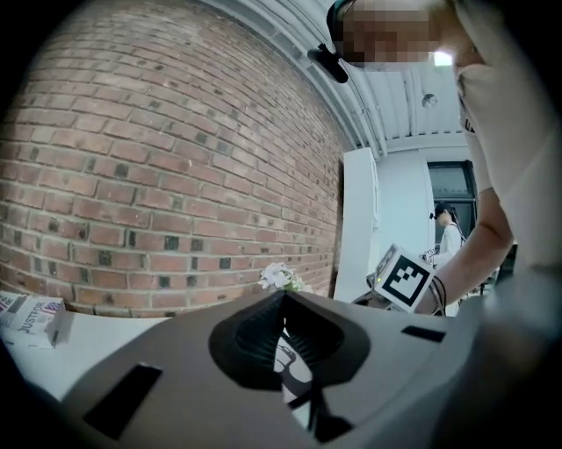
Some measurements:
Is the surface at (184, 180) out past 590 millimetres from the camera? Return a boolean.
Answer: false
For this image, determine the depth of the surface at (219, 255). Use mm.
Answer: 429 millimetres
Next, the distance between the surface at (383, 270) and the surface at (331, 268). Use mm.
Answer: 1053 millimetres
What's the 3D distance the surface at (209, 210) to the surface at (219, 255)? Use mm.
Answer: 159 millimetres
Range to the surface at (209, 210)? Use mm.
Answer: 402 millimetres
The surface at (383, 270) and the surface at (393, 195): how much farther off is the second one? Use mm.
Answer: 1513 millimetres
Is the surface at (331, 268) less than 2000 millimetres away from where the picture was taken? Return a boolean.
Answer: true
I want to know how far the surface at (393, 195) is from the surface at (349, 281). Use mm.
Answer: 1657 millimetres
